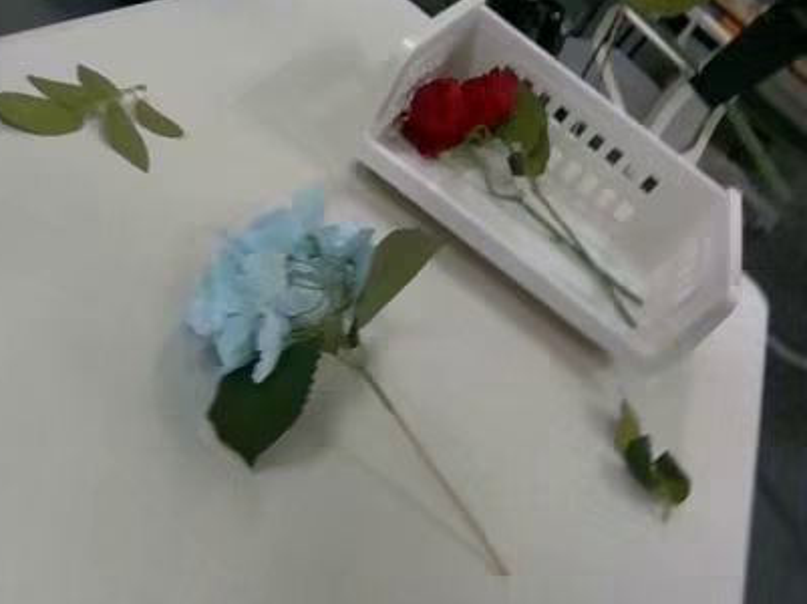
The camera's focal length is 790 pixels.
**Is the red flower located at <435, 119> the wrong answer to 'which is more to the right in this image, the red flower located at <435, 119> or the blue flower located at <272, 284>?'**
No.

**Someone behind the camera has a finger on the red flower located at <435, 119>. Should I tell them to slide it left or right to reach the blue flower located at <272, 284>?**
Left.

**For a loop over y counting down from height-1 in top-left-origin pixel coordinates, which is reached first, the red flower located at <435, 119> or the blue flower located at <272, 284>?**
The blue flower.

